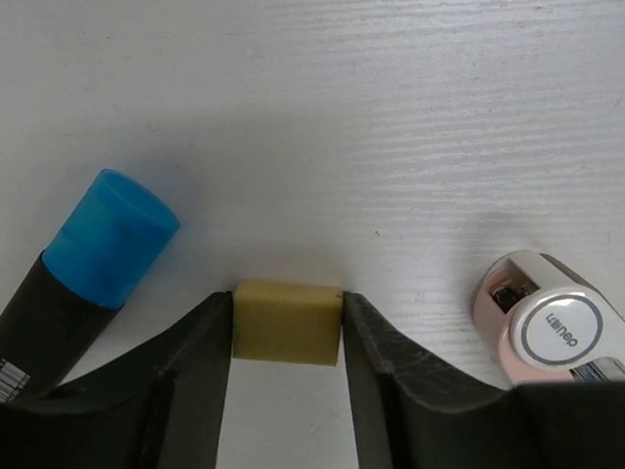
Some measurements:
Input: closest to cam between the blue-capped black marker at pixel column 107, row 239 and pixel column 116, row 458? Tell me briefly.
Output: Looks like pixel column 116, row 458.
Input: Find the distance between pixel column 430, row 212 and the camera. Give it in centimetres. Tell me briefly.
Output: I'd estimate 14.1 cm.
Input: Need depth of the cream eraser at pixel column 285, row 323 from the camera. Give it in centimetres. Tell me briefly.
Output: It's 13.9 cm away.
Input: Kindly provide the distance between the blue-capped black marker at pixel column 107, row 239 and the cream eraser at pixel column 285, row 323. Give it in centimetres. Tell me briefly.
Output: It's about 5.5 cm.
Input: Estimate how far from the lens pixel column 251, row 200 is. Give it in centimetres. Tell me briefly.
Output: 14.0 cm from the camera.
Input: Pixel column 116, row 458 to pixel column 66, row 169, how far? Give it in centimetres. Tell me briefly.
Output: roughly 10.6 cm
